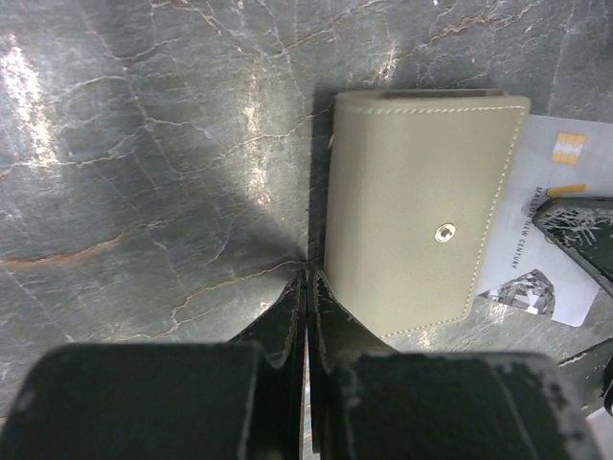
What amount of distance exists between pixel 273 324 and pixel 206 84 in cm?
7.1

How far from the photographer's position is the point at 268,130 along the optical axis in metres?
0.12

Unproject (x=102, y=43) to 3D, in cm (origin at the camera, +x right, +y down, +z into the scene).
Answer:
(-5.3, -4.8, 9.5)

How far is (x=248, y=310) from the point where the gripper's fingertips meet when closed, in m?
0.03

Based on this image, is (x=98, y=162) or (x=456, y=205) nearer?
(x=98, y=162)

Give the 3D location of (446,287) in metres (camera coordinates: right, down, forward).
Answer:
(0.059, 0.024, 0.163)

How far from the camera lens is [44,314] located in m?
0.12

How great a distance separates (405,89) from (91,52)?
0.10 metres

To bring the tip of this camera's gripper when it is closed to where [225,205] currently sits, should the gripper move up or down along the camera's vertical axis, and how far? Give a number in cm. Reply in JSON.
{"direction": "up", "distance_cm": 2.8}

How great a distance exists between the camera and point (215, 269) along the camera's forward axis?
13.7cm

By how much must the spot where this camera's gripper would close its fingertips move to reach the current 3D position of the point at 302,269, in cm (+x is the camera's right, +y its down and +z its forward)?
(-0.2, -0.4, 0.5)

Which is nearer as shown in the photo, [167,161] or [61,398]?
[61,398]

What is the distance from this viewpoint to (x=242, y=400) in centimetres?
3.2

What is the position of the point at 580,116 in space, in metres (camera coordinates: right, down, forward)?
(0.137, -0.058, 0.189)

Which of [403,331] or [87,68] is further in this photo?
[403,331]

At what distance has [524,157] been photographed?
14.7 cm

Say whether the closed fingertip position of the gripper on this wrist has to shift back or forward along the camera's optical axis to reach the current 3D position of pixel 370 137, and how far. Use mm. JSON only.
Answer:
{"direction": "back", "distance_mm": 30}

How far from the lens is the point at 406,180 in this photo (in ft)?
0.43

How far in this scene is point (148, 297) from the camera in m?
0.13

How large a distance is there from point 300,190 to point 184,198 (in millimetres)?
41

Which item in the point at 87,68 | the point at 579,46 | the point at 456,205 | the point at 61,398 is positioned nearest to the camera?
the point at 61,398

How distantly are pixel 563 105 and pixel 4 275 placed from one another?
0.23 m

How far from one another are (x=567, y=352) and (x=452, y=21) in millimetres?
302

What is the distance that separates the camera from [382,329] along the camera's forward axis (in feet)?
0.54

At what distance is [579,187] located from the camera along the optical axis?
140mm

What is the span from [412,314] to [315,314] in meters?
0.08

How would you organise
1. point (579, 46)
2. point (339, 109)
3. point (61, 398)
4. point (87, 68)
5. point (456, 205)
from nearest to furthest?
1. point (61, 398)
2. point (87, 68)
3. point (339, 109)
4. point (456, 205)
5. point (579, 46)
